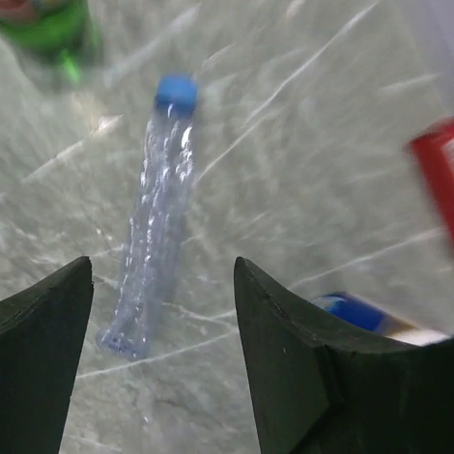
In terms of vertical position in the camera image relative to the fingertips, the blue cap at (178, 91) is further up.
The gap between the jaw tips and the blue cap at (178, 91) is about 18.4 centimeters.
